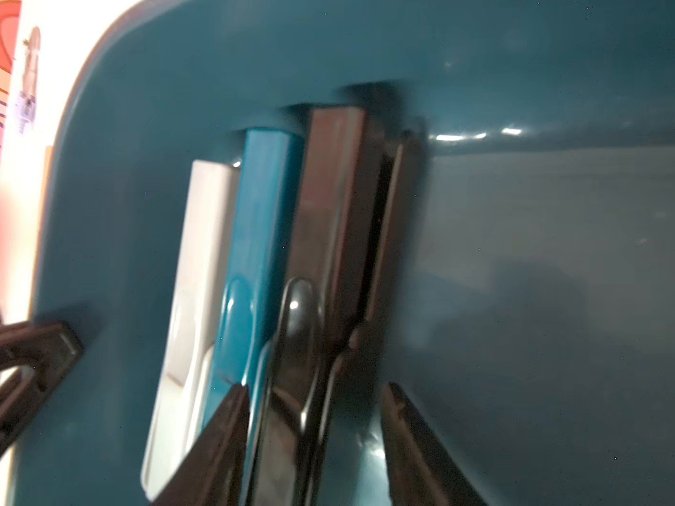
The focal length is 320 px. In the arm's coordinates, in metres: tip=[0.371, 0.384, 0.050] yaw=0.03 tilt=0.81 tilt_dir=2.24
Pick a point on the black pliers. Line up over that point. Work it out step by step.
Black pliers: at (331, 230)
Going straight down, the gripper lands at: (321, 399)
Gap right in the image ≈ 0.005 m
Gap up in the image ≈ 0.047 m
Image right, in the arm's axes = (cos(yaw), sin(yaw)) = (cos(0.03), sin(0.03)) = (1.000, 0.030)
Image up, in the arm's axes = (-sin(yaw), cos(yaw)) = (-0.030, 1.000)
Move = gap right × image right + gap up × image up = 0.005 × (1.000, 0.030) + 0.047 × (-0.030, 1.000) = (0.004, 0.047) m
Target = tip + move = (0.371, 0.384) + (0.004, 0.047) = (0.375, 0.431) m
Length of the move = √(0.004² + 0.047²) = 0.047 m
Lined up already (within 0.02 m)? 0.047 ≥ 0.02, so no
